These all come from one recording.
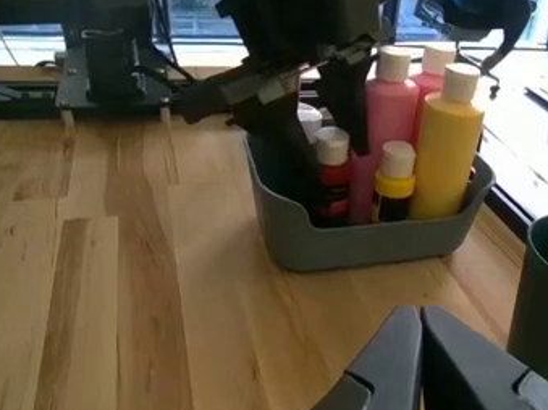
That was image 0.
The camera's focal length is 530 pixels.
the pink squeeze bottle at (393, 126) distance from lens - 425 millimeters
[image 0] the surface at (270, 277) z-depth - 436 millimeters
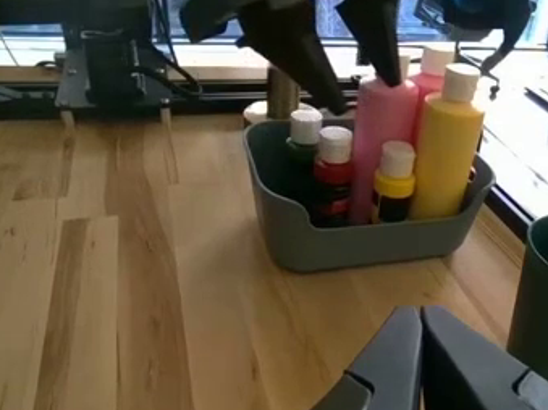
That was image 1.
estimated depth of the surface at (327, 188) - 448 millimeters
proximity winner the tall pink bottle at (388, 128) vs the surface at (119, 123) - the tall pink bottle at (388, 128)
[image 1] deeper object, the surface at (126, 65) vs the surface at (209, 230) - the surface at (126, 65)
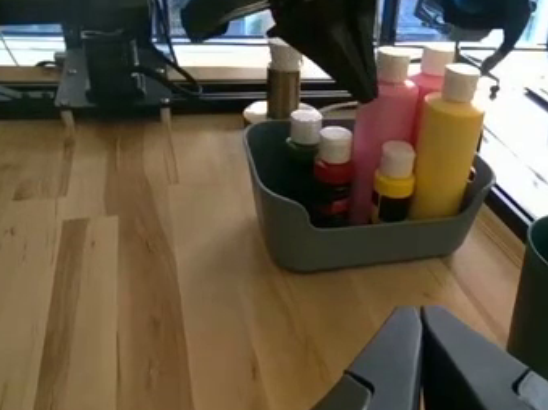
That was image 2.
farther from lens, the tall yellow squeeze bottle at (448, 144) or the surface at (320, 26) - the tall yellow squeeze bottle at (448, 144)
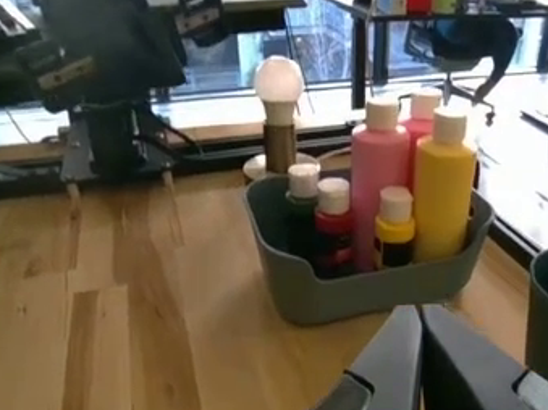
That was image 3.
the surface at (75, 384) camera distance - 402 millimeters
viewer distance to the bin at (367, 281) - 413 millimeters
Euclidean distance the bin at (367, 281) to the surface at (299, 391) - 100 millimeters
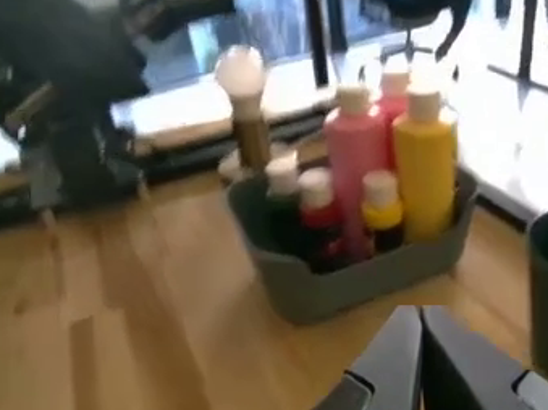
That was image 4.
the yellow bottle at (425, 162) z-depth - 403 millimeters
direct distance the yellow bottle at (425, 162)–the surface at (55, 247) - 414 millimeters
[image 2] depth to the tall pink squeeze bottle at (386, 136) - 430 millimeters
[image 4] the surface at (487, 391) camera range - 63 millimeters
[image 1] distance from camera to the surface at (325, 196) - 451 millimeters
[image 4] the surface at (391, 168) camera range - 436 millimeters
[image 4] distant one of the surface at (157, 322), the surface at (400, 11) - the surface at (400, 11)
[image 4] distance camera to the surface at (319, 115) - 803 millimeters
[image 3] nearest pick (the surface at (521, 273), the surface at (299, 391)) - the surface at (299, 391)
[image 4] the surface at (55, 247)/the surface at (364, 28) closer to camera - the surface at (55, 247)
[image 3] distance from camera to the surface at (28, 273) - 538 millimeters
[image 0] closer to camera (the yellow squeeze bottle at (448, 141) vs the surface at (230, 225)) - the yellow squeeze bottle at (448, 141)
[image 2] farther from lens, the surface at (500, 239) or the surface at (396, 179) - the surface at (500, 239)
